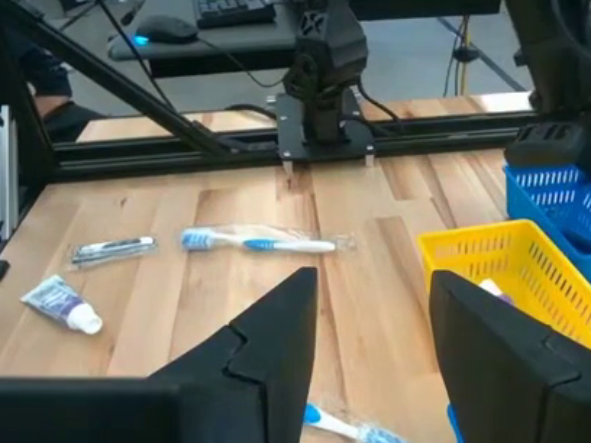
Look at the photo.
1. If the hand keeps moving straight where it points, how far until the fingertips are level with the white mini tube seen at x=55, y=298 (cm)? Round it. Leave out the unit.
26
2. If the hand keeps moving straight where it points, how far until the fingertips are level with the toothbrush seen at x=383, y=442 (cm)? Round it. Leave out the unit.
13
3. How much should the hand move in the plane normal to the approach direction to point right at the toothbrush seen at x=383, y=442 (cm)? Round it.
right 2 and down 19
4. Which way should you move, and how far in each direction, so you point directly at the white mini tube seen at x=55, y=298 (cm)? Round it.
left 26 and down 17
